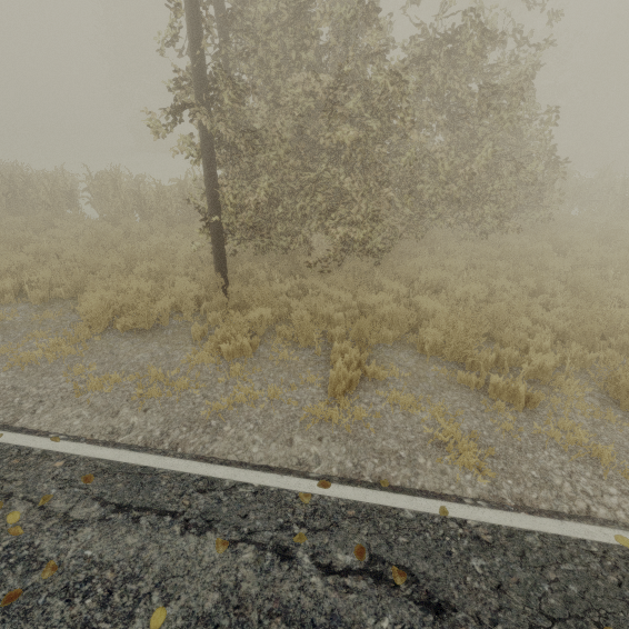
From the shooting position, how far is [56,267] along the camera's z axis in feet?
30.5

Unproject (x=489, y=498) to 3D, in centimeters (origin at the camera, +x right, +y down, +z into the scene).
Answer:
(189, 200, 383)

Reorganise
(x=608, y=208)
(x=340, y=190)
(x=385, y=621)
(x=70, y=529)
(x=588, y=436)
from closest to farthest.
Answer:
(x=385, y=621), (x=70, y=529), (x=588, y=436), (x=340, y=190), (x=608, y=208)

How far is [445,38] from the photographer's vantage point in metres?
7.46

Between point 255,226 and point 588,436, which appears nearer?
point 588,436

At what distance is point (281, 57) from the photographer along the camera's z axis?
812 centimetres

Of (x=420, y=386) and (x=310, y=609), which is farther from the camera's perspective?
(x=420, y=386)

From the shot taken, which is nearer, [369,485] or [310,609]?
[310,609]

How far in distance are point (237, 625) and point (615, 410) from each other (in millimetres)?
5551

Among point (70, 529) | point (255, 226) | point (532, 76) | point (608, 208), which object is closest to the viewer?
point (70, 529)

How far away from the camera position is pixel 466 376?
5.51m

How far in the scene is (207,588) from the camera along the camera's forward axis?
9.44 ft

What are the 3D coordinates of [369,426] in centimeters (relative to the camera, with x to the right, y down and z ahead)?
(72, 148, 467)

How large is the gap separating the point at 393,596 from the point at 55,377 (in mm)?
5652

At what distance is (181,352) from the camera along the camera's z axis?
6.18 meters

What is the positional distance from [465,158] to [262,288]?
19.4ft

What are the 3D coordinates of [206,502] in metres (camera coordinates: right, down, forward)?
(-1.12, 1.95, 3.58)

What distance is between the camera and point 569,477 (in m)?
4.15

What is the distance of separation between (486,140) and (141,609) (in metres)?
11.0
